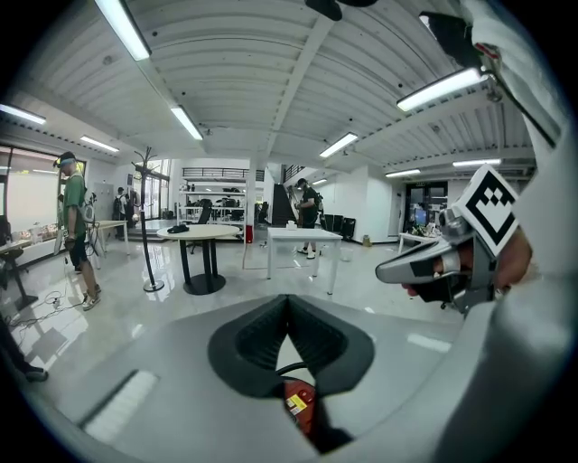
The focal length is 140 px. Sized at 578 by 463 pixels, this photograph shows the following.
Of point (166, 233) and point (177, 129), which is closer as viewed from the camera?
point (166, 233)

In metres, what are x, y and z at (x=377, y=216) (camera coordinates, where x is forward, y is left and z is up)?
(4.297, -3.126, 0.550)

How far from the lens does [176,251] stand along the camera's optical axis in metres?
2.537

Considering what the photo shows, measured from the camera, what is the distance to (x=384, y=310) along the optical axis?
1178 millimetres

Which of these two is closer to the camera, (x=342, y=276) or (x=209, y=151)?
(x=342, y=276)

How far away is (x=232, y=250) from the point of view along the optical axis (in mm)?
2995

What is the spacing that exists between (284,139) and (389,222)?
4.675 metres

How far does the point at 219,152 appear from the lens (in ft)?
11.378

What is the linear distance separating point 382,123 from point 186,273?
4.035 m

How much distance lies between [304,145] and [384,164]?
2733 mm

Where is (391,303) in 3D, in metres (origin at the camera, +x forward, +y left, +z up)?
(1.280, -1.221, -0.842)

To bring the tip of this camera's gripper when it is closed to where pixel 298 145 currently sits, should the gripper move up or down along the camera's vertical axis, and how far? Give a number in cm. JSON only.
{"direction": "up", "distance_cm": 240.9}

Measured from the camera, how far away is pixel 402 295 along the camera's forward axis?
55.49 inches

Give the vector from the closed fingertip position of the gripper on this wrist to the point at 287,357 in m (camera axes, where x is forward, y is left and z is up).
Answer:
(0.642, 0.011, -0.818)

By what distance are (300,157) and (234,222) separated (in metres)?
2.896

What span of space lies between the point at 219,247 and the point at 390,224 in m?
5.896

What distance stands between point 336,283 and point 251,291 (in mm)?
1158

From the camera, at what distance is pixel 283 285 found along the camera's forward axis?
1.730m

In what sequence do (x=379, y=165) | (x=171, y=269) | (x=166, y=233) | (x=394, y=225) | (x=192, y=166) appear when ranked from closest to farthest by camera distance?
(x=166, y=233) < (x=171, y=269) < (x=379, y=165) < (x=394, y=225) < (x=192, y=166)

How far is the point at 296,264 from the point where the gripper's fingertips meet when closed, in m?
2.424

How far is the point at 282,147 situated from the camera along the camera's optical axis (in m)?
3.516

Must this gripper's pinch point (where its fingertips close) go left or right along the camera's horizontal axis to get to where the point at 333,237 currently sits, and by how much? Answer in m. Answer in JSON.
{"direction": "right", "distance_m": 0.482}

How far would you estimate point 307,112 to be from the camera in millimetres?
1985

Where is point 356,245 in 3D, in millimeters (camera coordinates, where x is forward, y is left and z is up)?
(4167, -2220, -434)

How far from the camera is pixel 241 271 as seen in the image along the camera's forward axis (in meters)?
2.030

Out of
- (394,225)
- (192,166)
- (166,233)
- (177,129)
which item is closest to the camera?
(166,233)

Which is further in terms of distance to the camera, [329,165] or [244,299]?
[329,165]
